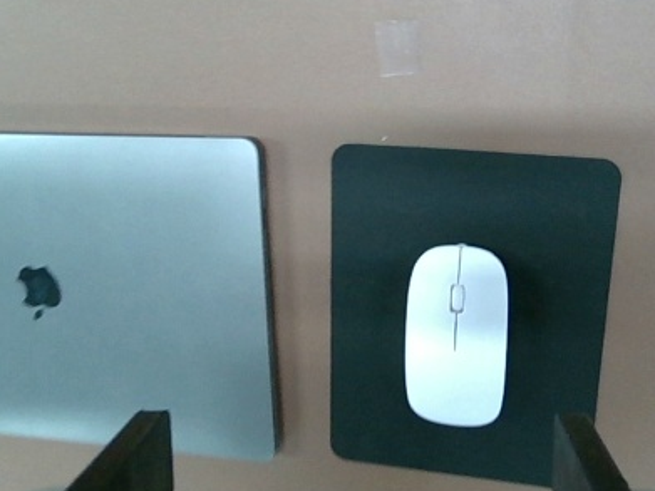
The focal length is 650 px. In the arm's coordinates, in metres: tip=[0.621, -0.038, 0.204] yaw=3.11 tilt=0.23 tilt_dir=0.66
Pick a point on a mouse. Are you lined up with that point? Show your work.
Mouse: at (454, 335)
Going straight down, the gripper lands at: (455, 204)
Offset right in the picture ≈ 0.001 m
Offset up in the picture ≈ -0.070 m
Picture right, in the arm's axes = (cos(yaw), sin(yaw)) = (cos(3.11), sin(3.11)) = (-1.000, 0.032)
Picture up, in the arm's axes = (-sin(yaw), cos(yaw)) = (-0.032, -1.000)
Move = offset right × picture right + offset up × picture up = 0.001 × (-1.000, 0.032) + (-0.070) × (-0.032, -1.000) = (0.001, 0.070) m
Goal = tip + move = (0.621, -0.038) + (0.001, 0.070) = (0.622, 0.032) m
Distance to move = √(0.001² + 0.070²) = 0.070 m
Lined up (within 0.02 m)? 0.070 ≥ 0.02, so no
